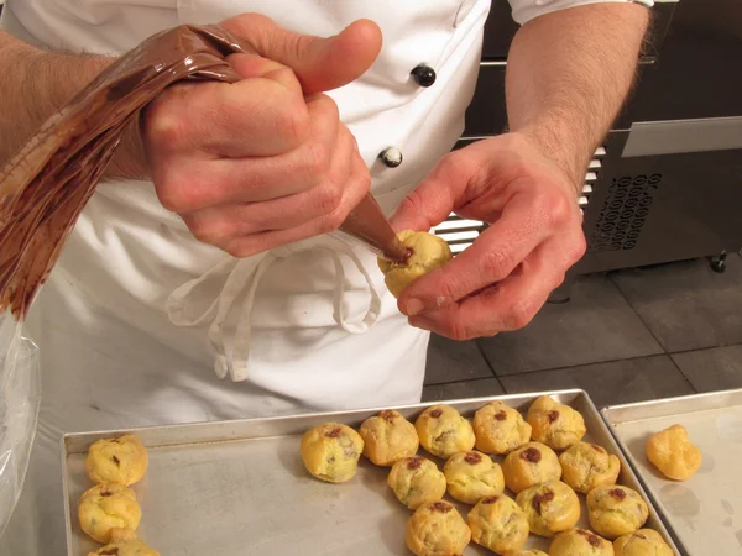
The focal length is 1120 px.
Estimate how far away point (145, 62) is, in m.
0.46
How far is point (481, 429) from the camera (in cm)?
74.4
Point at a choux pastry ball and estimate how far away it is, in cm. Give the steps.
Position in the image: (416, 261)
Opposite edges: (385, 282), (442, 239)
Size in the image = sqrt((442 - 385)^2 + (282 - 239)^2) = 71 px
Physical size ≈ 4.2 cm
Distance from the camera = focal length * physical size / size in the image = 1120 * 4.2 / 71 = 66.3 cm
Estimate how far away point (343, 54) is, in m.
0.49
